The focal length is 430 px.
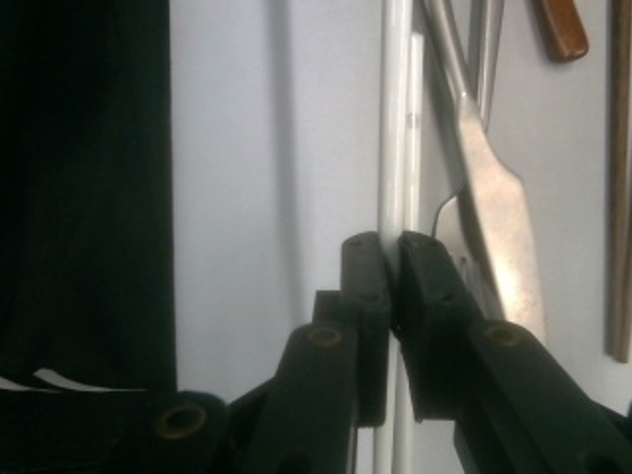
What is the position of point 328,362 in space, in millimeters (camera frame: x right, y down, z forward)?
(2, 19, 64)

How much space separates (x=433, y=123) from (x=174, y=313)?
0.385 feet

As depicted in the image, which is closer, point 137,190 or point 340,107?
point 340,107

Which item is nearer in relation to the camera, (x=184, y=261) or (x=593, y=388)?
(x=184, y=261)

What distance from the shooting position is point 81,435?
0.215 meters

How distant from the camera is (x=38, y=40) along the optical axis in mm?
184

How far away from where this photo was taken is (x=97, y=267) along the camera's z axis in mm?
193

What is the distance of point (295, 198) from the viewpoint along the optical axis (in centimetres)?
15.7

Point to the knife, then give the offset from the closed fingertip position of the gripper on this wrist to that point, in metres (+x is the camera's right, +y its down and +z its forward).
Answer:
(496, 198), offset (0.049, -0.021, 0.043)

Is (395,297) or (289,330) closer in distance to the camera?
(395,297)

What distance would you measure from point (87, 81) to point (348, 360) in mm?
180

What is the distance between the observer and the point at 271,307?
158 millimetres

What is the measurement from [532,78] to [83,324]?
0.719ft

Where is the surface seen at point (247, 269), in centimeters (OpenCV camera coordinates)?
(-2.4, 1.2, 15.7)

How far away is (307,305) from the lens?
0.159 metres

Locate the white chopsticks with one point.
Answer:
(395, 119)

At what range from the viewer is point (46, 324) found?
199 millimetres

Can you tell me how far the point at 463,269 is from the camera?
163mm

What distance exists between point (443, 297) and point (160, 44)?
132 mm
